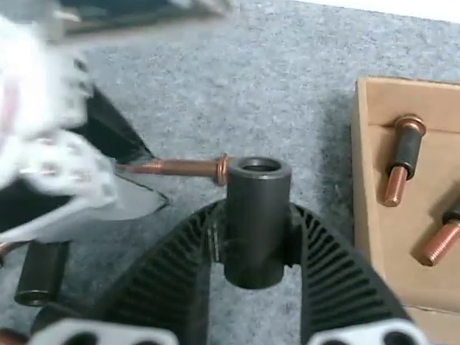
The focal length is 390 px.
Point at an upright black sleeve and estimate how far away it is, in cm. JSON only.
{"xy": [254, 188], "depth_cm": 10.9}
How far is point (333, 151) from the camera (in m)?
0.267
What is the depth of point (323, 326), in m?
0.081
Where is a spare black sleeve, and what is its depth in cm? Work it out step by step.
Pixel: (35, 277)
Edges: (22, 266), (62, 278)
Span in the image = sqrt((62 - 22)^2 + (278 - 266)^2) = 42 px
True span: about 1.9 cm
Depth = focal length * true span / span in the image = 390 * 1.9 / 42 = 17.6 cm
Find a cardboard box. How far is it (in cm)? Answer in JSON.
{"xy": [441, 102], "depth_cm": 26.7}
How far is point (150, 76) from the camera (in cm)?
31.5
